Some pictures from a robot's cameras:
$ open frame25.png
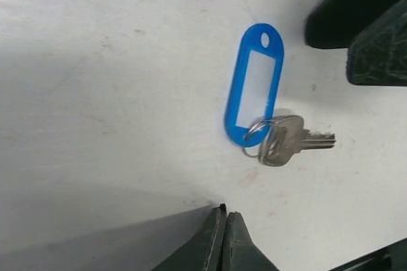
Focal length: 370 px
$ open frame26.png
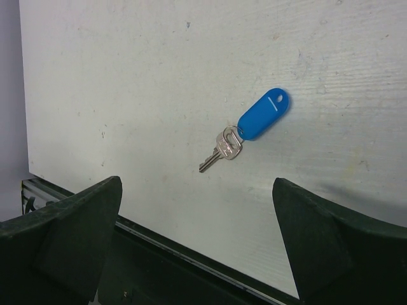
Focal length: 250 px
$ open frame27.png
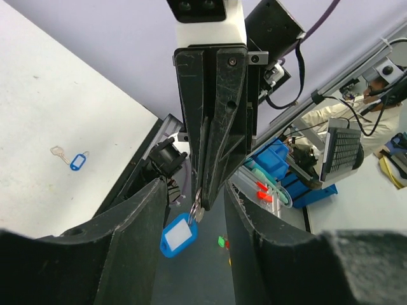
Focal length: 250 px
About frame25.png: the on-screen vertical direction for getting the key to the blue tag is up
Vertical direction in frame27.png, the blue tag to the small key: up.
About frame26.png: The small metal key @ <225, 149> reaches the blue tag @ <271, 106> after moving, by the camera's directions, 0.030 m to the right, 0.031 m up and 0.037 m back.
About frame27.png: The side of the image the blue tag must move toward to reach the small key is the left.
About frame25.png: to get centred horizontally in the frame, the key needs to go left.
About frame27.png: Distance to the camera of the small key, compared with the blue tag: farther.
